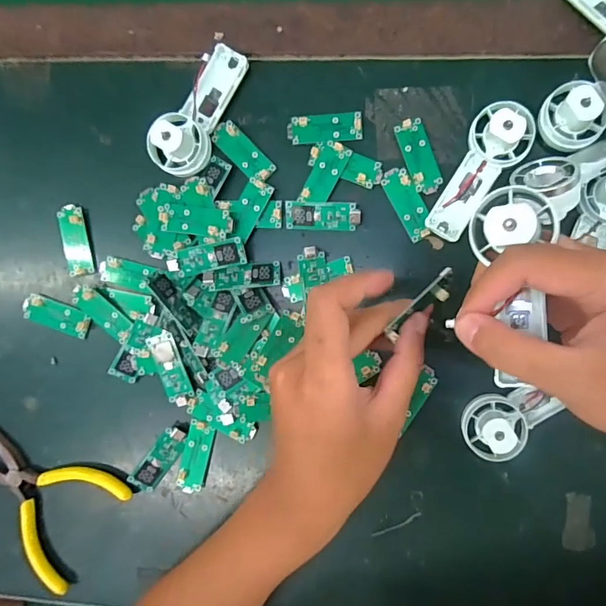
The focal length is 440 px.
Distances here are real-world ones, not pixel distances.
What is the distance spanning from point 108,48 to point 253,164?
0.139 m

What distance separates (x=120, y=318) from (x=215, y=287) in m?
0.079

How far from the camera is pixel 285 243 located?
1.035 ft

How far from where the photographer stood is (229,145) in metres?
0.319

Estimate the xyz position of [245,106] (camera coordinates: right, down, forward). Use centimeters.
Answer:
(-3.9, -14.0, 32.1)

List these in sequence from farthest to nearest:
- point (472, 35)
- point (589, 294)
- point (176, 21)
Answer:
point (176, 21)
point (472, 35)
point (589, 294)

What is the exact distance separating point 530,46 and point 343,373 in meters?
0.251

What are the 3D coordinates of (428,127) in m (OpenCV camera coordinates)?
(0.087, -0.120, 0.290)

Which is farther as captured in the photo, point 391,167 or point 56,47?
point 56,47

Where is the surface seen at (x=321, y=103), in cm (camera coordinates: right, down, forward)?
(1.5, -13.9, 30.7)

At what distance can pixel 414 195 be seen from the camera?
0.290 m

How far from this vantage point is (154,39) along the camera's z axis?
334 mm

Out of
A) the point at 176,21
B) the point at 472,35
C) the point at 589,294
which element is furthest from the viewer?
the point at 176,21

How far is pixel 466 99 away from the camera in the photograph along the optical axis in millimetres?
284

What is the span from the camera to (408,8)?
29.1 centimetres

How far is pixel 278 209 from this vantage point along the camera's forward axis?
31.2cm

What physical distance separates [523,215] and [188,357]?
0.237 m

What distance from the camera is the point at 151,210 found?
1.080ft

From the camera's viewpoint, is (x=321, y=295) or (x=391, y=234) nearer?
(x=321, y=295)

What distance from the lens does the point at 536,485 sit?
278mm

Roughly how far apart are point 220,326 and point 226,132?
135mm

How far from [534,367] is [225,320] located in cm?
20.4
